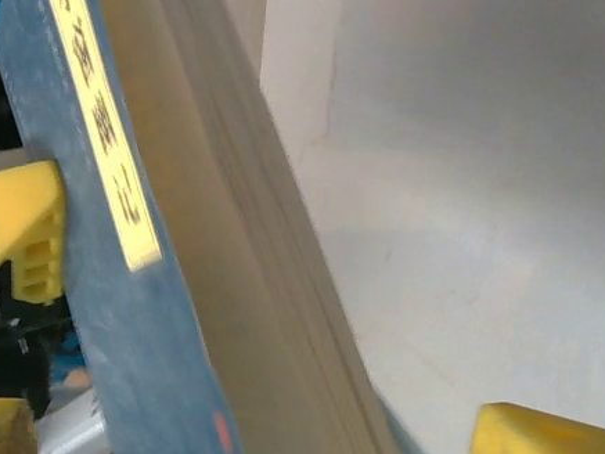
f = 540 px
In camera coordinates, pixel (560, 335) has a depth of 243 millimeters.
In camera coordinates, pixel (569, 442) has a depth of 79 millimeters.
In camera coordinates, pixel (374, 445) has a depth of 126 millimeters.
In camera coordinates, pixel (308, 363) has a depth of 121 millimeters.
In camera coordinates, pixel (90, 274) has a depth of 172 millimeters.
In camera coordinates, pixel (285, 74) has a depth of 549 millimeters.
